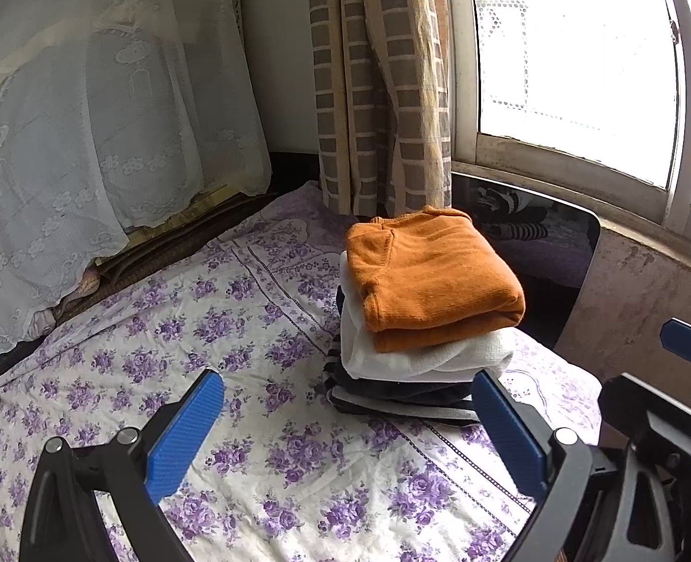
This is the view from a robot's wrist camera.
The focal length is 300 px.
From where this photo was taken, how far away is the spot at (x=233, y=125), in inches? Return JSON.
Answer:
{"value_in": 27}
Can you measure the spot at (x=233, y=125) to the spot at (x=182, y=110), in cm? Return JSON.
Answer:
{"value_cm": 16}
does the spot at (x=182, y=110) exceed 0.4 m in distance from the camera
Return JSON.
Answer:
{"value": true}
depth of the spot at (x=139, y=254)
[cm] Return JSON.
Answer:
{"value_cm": 61}
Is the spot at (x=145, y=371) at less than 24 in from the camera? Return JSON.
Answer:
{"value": true}
